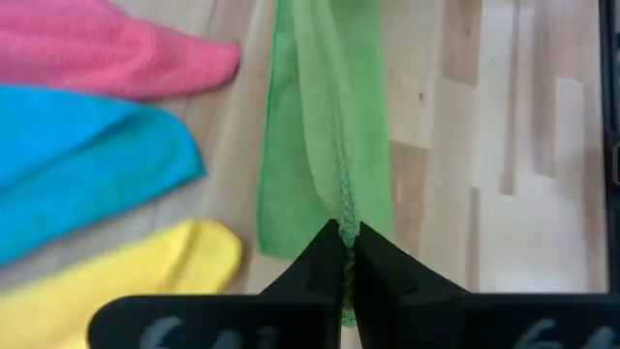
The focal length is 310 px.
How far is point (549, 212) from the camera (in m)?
0.291
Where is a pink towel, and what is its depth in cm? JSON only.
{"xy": [80, 48], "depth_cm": 22.5}
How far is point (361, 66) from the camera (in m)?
0.285
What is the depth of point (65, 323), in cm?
20.5
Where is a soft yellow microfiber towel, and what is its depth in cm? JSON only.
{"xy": [184, 261], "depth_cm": 22.5}
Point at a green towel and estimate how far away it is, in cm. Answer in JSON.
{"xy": [317, 100], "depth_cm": 19.0}
